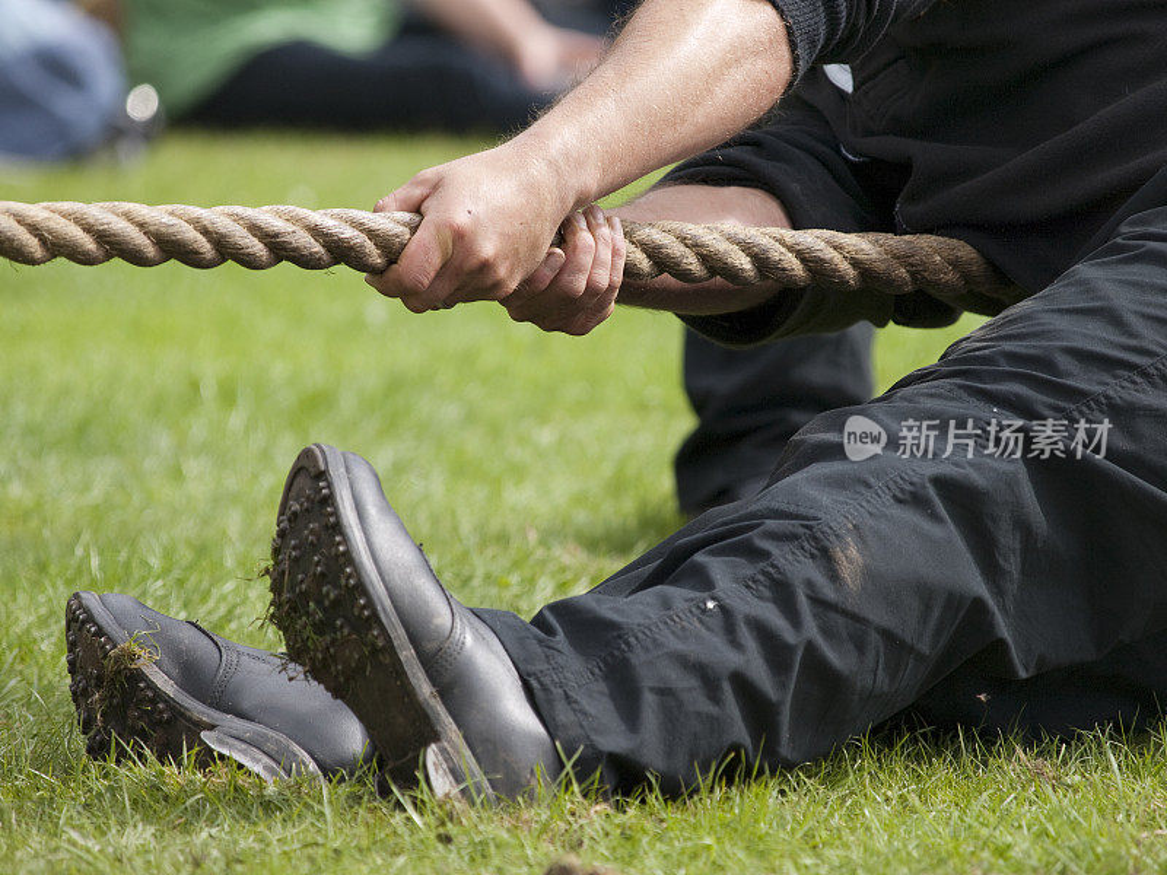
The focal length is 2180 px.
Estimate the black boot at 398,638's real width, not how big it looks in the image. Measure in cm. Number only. 11
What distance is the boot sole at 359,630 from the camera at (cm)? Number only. 152
